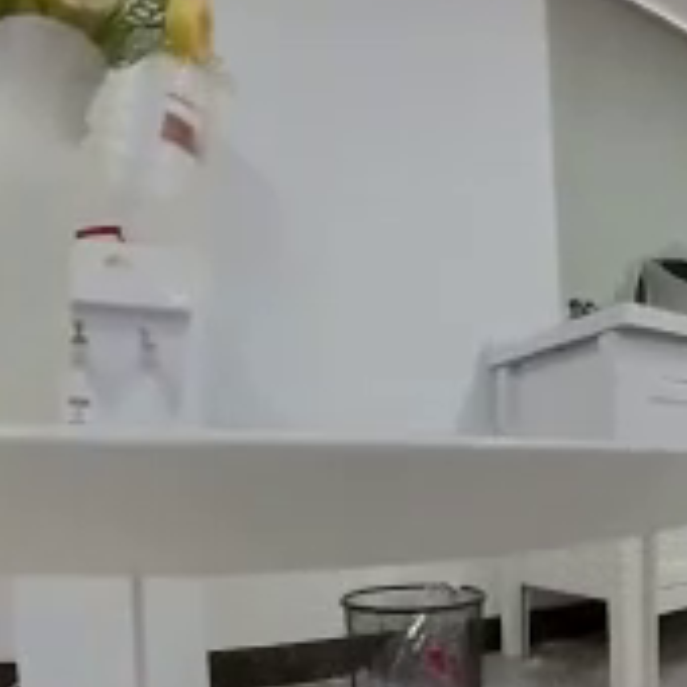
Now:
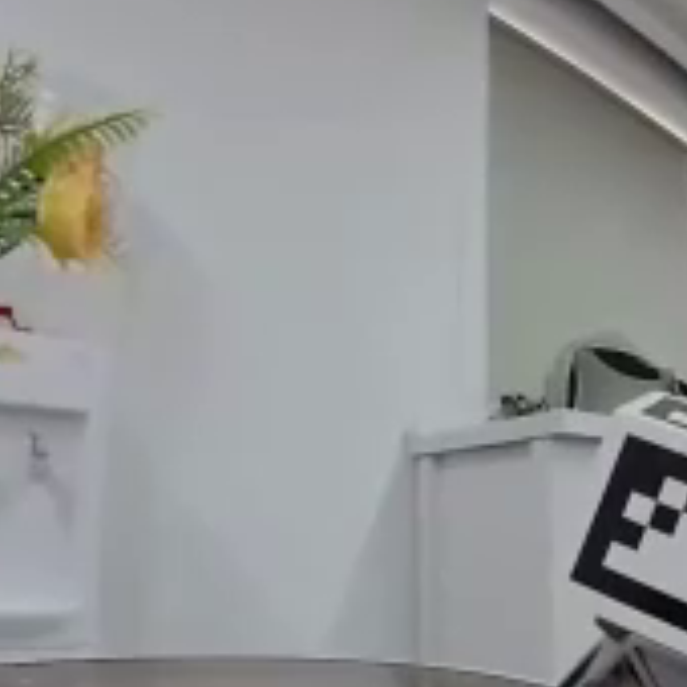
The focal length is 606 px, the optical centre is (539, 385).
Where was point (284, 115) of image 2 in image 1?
[354, 60]
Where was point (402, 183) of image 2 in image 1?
[468, 117]
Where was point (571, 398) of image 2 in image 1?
[639, 300]
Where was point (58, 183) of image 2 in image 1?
[178, 0]
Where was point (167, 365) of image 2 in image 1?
[260, 286]
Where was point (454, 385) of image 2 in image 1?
[528, 303]
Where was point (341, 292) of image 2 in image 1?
[417, 218]
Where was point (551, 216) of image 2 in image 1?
[618, 145]
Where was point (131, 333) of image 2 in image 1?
[226, 258]
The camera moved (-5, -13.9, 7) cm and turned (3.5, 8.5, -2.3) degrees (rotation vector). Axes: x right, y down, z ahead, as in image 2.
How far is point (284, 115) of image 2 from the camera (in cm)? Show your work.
In image 1: (354, 60)
Lens distortion: too large to triangulate
Estimated depth ≈ 145.2 cm
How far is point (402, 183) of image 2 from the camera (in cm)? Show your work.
In image 1: (468, 117)
Lens distortion: too large to triangulate
Estimated depth ≈ 168.5 cm
